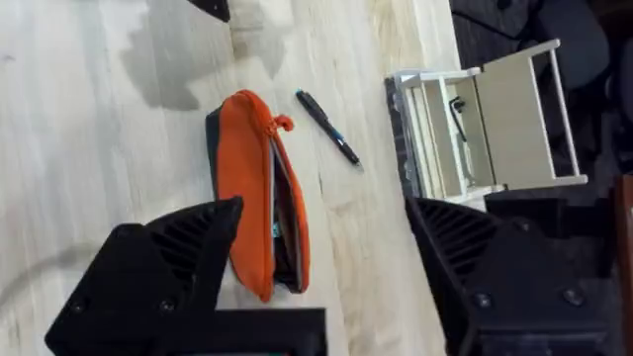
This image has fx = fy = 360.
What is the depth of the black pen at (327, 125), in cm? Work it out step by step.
True size ≈ 13.8 cm
Edges: (298, 90), (361, 167)
Apparent size = √((361 - 298)² + (167 - 90)²) = 99 px
Distance = focal length × true size / apparent size = 360 × 13.8 / 99 = 50.2 cm
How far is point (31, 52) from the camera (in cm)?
35.6
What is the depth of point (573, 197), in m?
2.269
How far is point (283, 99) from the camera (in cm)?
47.6
